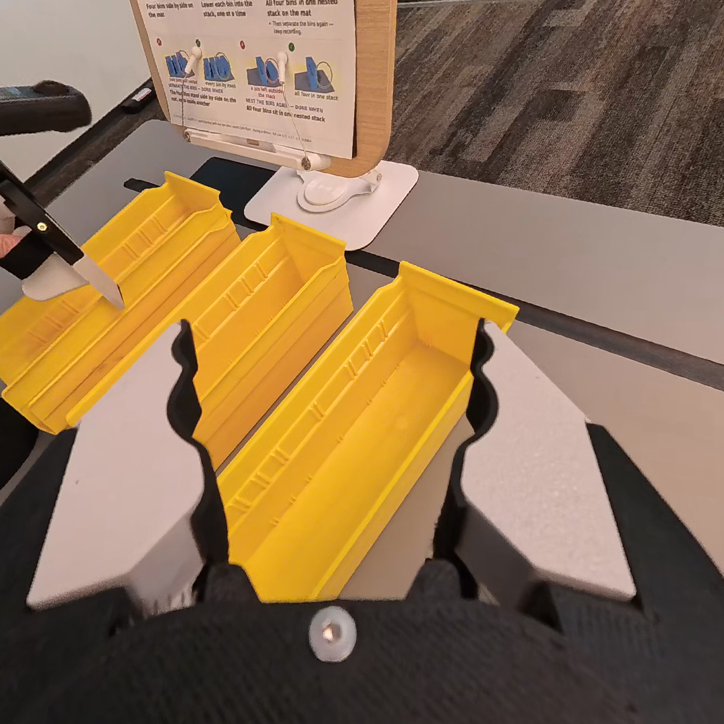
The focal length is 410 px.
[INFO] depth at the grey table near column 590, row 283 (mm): 421
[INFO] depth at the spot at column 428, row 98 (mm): 1899
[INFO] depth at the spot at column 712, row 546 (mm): 302
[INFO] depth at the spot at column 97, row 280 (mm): 356
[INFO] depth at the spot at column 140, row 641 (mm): 49
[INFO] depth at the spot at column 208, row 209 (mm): 459
